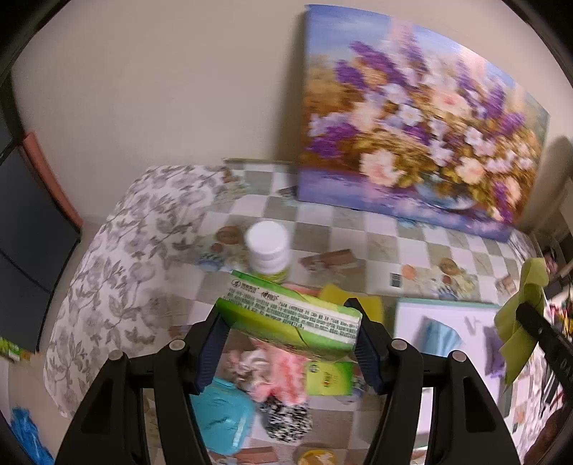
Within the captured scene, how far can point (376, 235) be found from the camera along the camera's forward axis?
392 mm

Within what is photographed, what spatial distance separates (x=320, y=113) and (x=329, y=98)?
3.3cm

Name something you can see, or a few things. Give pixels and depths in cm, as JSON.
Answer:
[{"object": "green pack", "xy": [292, 315], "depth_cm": 9.1}]

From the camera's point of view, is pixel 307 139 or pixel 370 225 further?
pixel 370 225

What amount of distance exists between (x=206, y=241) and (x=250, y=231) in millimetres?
157

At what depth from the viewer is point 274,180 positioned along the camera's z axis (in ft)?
1.537

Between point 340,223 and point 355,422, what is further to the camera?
point 340,223

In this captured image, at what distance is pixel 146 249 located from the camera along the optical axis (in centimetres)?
38.2

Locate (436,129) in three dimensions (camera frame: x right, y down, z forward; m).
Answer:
(0.272, -0.209, 0.285)

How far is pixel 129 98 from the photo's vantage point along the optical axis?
0.386 meters

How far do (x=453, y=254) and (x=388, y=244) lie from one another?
0.161 metres

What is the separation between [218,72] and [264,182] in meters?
0.279

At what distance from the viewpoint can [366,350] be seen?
7.9 cm

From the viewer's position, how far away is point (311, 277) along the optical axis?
1.147 ft

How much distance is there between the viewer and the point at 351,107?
30.5cm

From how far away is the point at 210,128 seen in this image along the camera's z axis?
1.515ft

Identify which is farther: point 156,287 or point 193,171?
point 193,171

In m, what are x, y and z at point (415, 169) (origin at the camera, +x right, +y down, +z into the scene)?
(0.247, -0.144, 0.345)
